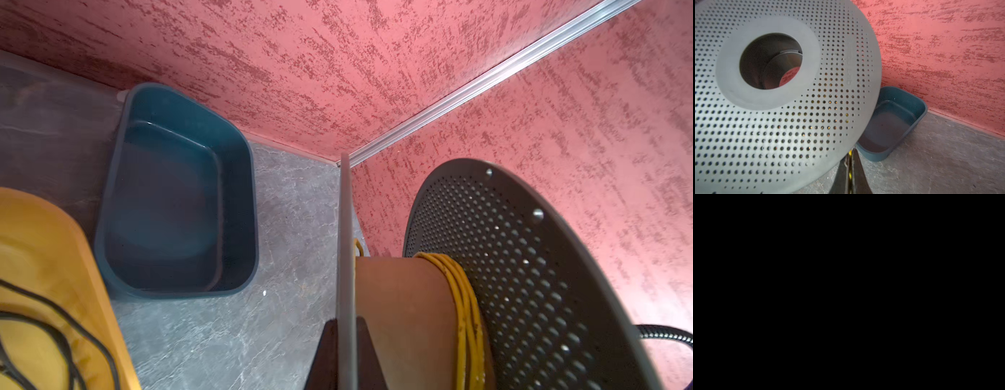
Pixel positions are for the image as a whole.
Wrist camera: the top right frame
Seen from the camera, the point at 726,116 lies at a depth of three inches.
The point at 866,157 sits eleven inches from the camera.
The blue tray near 917,107 has a depth from the camera of fourteen inches.
The perforated flange near 778,126 lies at roughly three inches from the camera.
Comparing the point at 962,157 and the point at 781,55, the more distant object is the point at 962,157.
The point at 726,116 and the blue tray near 917,107 are sixteen inches apart.
Comparing the point at 721,187 and the point at 973,36, the more distant object is the point at 973,36.
